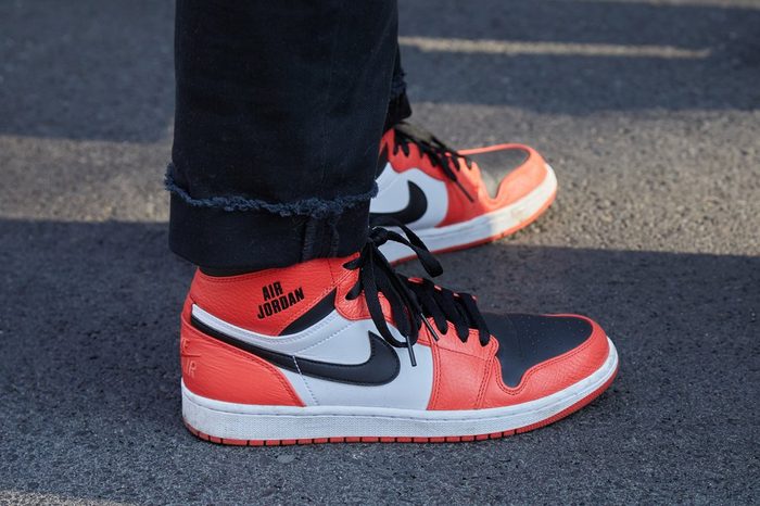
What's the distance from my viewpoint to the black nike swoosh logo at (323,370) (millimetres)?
About 1071 millimetres.
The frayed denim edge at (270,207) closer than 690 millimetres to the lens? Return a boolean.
False
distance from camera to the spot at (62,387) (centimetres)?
It's 116.2 centimetres away.
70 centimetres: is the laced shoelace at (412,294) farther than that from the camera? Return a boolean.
True
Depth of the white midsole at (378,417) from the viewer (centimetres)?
The depth is 108.2 centimetres.
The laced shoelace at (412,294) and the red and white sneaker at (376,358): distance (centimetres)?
Straight line: 5.2 centimetres.
